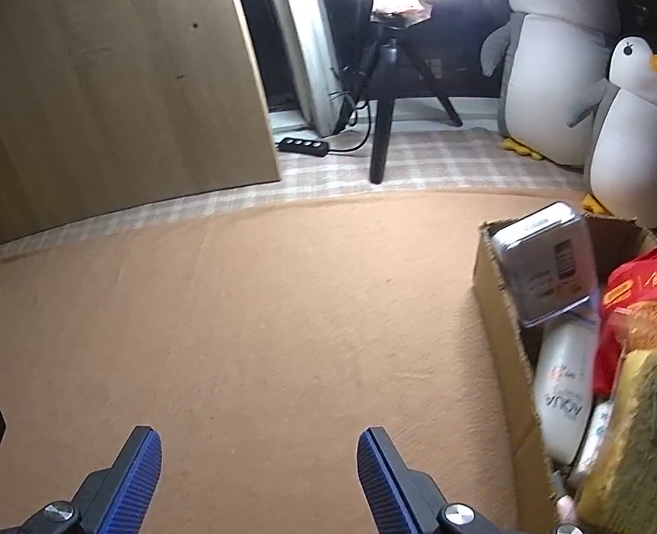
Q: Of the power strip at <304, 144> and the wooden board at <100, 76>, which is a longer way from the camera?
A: The power strip
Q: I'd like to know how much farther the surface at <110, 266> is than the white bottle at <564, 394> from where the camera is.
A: Roughly 19.4 cm
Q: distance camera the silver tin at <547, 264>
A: Roughly 24.5 cm
